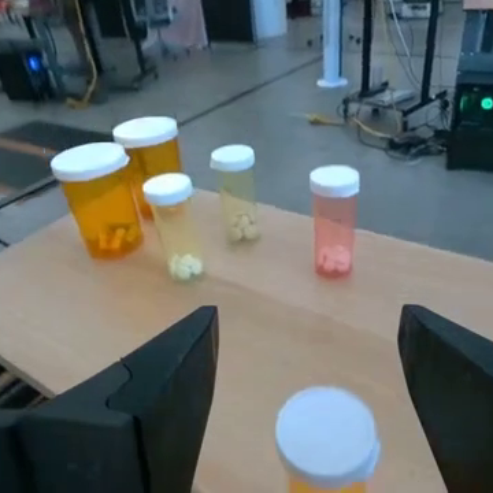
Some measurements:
To reach the pinkish-red bottle seen at x=333, y=178 starting at the small orange white-capped medicine bottle seen at x=89, y=169, which would be the wrong way to move in the image, left or right?
Left
If you walked around to the far side and faced the camera, would the white cap seen at x=326, y=426 be on your right or left relative to the small orange white-capped medicine bottle seen at x=89, y=169?
Left
A crop window starts centred on the image; to bring it closer to the white cap seen at x=326, y=426, should it slide right or left?
Right
Trimming the picture strip by strip from its bottom, does the pinkish-red bottle seen at x=333, y=178 survive longer than the white cap seen at x=326, y=426?
Yes
